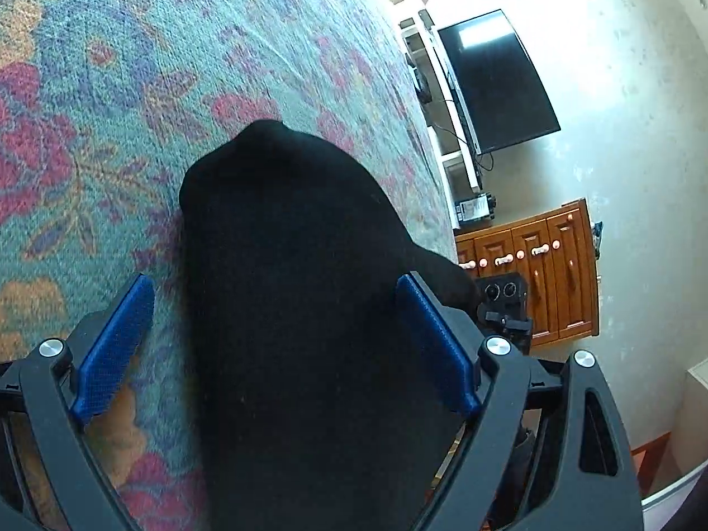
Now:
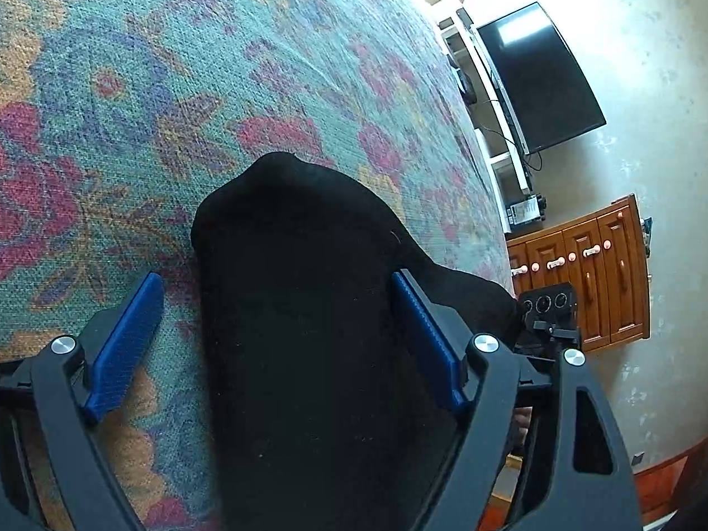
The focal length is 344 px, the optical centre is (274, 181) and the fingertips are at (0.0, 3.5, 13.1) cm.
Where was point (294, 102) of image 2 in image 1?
[260, 84]
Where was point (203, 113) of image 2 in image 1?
[182, 86]
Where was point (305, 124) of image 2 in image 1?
[269, 105]
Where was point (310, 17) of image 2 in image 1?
[279, 8]
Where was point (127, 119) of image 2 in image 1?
[117, 86]
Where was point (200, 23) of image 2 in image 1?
[182, 6]
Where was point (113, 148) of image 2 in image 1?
[104, 111]
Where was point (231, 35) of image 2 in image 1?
[207, 19]
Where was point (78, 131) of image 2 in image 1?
[74, 93]
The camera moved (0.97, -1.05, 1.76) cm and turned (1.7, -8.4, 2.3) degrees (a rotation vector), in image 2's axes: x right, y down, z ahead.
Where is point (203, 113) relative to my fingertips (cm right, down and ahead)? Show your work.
Match in image 1: (182, 86)
Lens distortion: too large to triangulate
Depth ≈ 16.6 cm
Right of the camera = (x − centre x) × depth ÷ focal length = (203 − 274) × 16.6 ÷ 344 = -3.4 cm
Down from the camera = (y − centre y) × depth ÷ focal length = (113 − 181) × 16.6 ÷ 344 = -3.3 cm
Offset = (right, down, depth) − fingertips = (-3.4, -3.3, 16.6) − (0.0, 3.5, 13.1) = (-3.4, -6.8, 3.5) cm
Would the fingertips close on that exact spot? no
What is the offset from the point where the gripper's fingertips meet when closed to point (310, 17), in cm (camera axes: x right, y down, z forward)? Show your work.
Match in image 1: (279, 8)
Lens distortion: too large to triangulate
Depth ≈ 30.0 cm
Right of the camera ≈ 3.5 cm
Down from the camera ≈ -15.7 cm
Offset = (right, down, depth) − fingertips = (3.5, -15.7, 30.0) − (0.0, 3.5, 13.1) = (3.5, -19.2, 16.9) cm
Would the fingertips close on that exact spot? no
